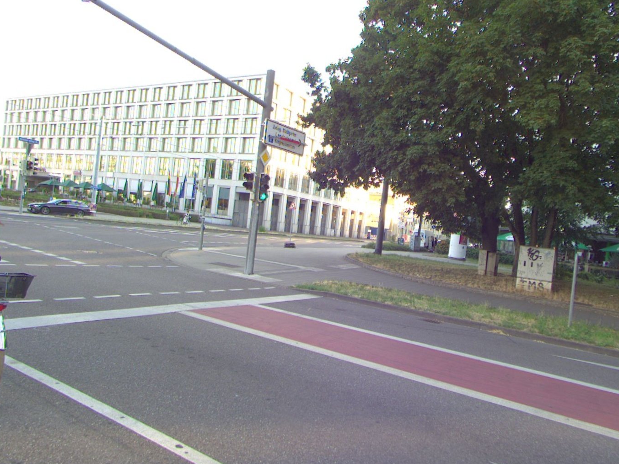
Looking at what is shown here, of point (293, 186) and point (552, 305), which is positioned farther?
point (293, 186)

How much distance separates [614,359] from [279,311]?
632 cm

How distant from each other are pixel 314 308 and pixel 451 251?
95.7ft

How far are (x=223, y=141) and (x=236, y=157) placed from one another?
4001 millimetres

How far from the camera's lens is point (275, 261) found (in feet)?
62.9

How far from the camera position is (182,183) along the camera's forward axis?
7783cm

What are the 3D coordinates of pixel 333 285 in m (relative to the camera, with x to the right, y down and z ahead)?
(0.72, 1.58, 13.65)

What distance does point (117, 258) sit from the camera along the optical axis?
15.1m

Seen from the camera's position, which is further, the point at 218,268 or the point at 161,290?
the point at 218,268

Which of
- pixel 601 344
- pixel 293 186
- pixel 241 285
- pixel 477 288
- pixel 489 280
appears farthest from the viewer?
pixel 293 186

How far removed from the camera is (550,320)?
10.6 meters

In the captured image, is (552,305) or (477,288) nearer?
(552,305)

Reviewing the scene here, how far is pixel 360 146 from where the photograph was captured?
16.7 meters

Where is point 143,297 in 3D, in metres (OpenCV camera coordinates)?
(-3.11, 1.19, 8.57)

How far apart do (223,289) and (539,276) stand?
10849 millimetres

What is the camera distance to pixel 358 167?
16.9 m

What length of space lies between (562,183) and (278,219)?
2539 inches

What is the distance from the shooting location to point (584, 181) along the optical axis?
12.5 meters

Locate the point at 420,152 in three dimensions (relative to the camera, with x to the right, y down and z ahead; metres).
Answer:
(3.35, -2.32, 13.50)

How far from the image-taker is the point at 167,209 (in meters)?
74.8

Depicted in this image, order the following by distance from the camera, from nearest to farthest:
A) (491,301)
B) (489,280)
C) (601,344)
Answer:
(601,344) < (491,301) < (489,280)

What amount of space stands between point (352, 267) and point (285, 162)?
56.7 meters

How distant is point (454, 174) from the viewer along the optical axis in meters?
14.0
